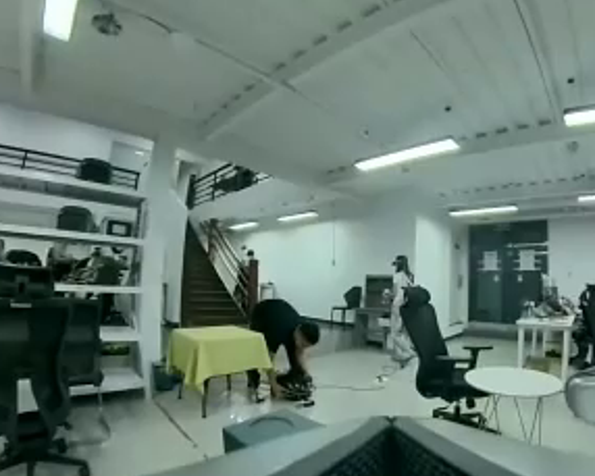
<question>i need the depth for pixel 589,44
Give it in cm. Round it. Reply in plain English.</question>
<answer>Seen from the camera, pixel 589,44 lies at a depth of 144 centimeters.</answer>
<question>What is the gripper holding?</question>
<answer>Nothing that can be seen</answer>
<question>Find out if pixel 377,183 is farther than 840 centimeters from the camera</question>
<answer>No.</answer>
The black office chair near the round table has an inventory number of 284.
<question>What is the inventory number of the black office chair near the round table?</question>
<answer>284</answer>
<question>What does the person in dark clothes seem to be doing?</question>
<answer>Bending down to handle something on the floor</answer>
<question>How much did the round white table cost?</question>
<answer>The photo doesn't show the price of the round white table, so I can't tell.</answer>
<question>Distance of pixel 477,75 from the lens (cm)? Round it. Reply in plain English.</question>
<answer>Pixel 477,75 appears at a camera distance of 218 centimeters.</answer>
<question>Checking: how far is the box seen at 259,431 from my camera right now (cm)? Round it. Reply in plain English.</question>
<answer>The box seen at 259,431 sits 53 centimeters from the camera.</answer>
